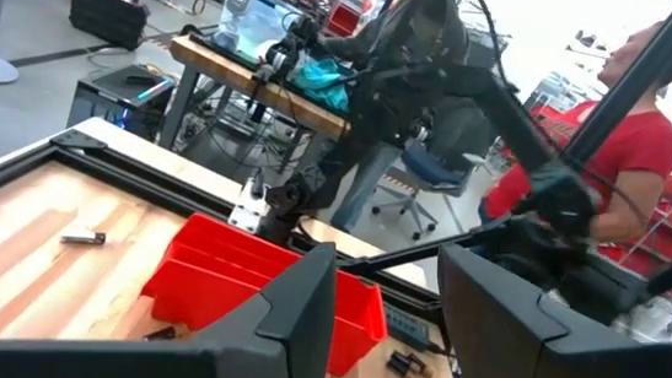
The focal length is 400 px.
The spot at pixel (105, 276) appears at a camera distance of 508mm.
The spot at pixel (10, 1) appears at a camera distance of 3310mm.
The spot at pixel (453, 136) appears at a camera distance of 3312mm.
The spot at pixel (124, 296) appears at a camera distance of 498mm.
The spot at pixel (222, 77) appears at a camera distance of 1629mm.
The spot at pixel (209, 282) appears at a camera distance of 458mm.
